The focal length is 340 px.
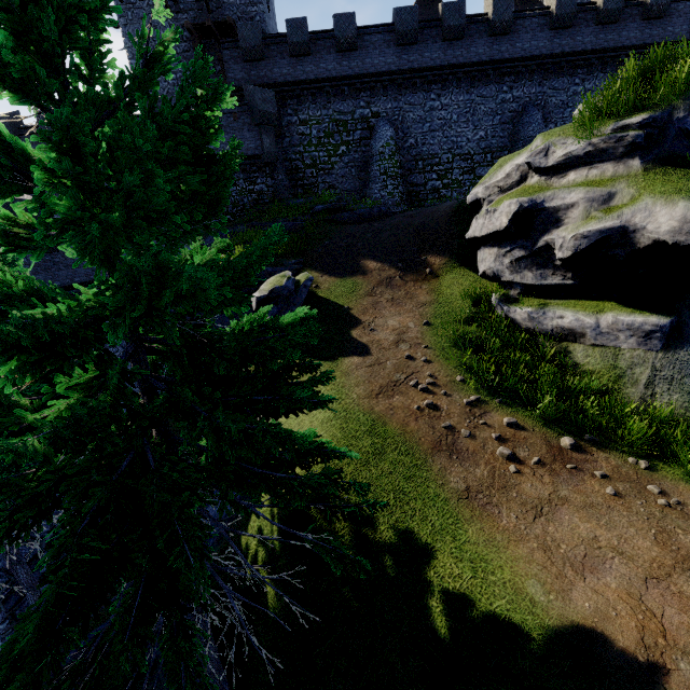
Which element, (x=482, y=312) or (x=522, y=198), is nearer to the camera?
(x=522, y=198)

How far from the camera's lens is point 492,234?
36.6ft

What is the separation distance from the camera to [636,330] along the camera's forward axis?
889 centimetres

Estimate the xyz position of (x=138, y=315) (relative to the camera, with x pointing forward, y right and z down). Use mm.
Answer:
(3314, -1983, -285)

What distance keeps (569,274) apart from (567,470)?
18.5 ft

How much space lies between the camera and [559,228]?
9578mm

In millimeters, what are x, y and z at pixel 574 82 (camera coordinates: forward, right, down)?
(23766, 15782, -18084)

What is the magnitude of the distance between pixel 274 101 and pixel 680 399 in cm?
2378

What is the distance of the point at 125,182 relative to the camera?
282 cm

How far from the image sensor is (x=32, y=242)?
3.77m

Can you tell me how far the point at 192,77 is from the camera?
342 centimetres

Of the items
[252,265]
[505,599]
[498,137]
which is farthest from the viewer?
[498,137]

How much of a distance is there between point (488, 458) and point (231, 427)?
20.8 feet

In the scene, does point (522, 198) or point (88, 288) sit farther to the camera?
point (522, 198)

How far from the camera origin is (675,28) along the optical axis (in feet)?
74.2

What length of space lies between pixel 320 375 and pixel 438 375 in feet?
18.8

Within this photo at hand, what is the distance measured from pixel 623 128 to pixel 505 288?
5.11m

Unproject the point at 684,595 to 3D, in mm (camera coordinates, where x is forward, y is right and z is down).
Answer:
(5070, 4983, 3684)

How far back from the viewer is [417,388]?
9812mm

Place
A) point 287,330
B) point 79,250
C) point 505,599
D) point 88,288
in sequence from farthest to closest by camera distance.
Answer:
point 505,599 > point 287,330 > point 79,250 > point 88,288

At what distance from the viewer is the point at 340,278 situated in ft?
51.5

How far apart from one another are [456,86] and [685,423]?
2479 centimetres

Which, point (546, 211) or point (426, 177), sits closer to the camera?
point (546, 211)
